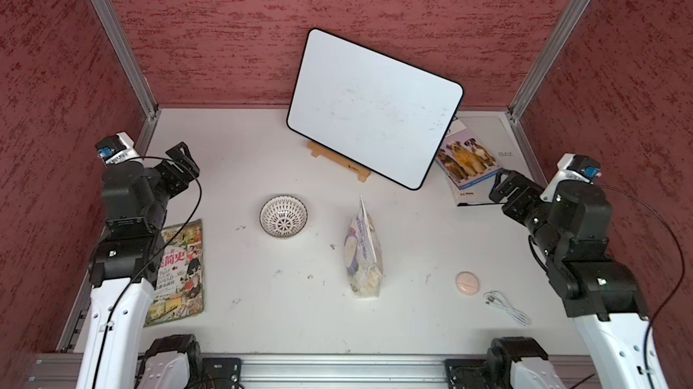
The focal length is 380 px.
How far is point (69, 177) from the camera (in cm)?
86.3
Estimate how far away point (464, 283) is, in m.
0.869
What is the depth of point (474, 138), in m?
1.121
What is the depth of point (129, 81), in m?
1.151
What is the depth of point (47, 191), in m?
0.797
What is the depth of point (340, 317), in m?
0.853
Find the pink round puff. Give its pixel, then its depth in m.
(467, 283), 0.865 m
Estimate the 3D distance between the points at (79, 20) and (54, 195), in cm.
41.0
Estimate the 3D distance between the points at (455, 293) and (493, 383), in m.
0.205
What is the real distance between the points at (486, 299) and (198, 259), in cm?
66.1
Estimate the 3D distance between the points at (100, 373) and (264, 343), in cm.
44.2
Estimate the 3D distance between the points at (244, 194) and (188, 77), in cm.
43.4
